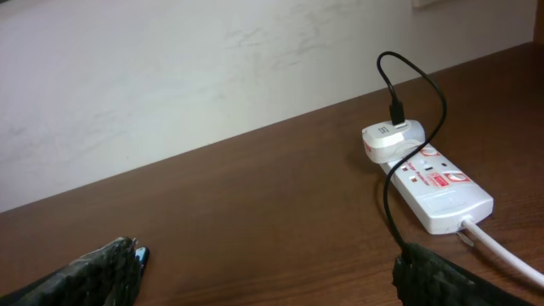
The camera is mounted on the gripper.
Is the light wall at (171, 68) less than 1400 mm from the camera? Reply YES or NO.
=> YES
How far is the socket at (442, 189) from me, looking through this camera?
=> 280 mm
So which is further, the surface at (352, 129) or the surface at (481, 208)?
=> the surface at (352, 129)
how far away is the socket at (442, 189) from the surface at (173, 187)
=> 435 mm
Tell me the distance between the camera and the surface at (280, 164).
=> 472 mm
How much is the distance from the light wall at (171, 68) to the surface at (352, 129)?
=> 379 mm
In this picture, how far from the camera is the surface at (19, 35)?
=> 519 mm
